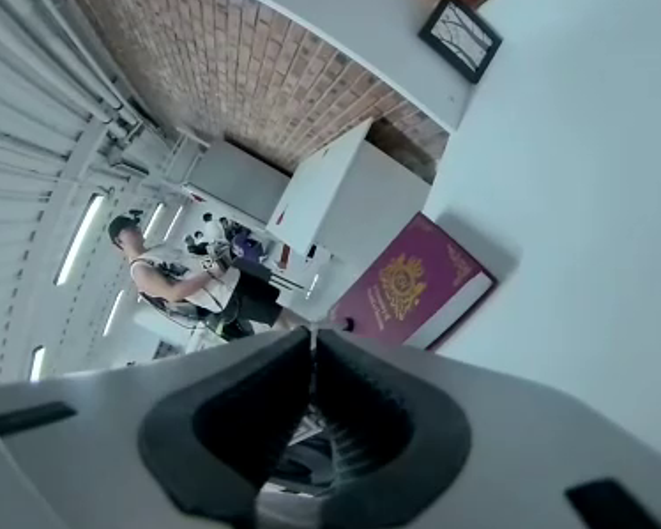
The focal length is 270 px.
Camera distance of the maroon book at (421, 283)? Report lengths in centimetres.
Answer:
32.7 centimetres
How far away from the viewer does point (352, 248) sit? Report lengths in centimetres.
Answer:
104.4 centimetres
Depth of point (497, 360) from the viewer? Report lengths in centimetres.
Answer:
25.2 centimetres
